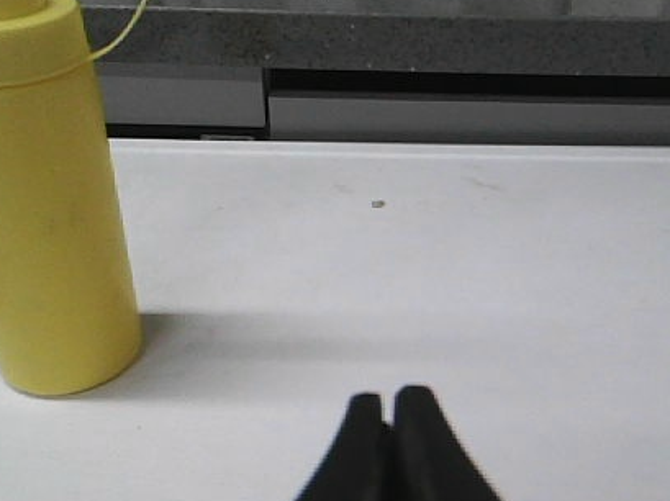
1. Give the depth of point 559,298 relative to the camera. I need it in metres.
Estimated at 0.415 metres.
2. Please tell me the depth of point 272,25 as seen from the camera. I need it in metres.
Point 272,25 sits about 0.537 metres away.
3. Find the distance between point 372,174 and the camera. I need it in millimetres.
Roughly 539 millimetres from the viewpoint.
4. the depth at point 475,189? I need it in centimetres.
Its depth is about 51.8 centimetres.
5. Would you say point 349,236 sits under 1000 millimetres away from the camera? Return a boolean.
true
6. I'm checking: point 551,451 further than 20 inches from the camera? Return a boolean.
false
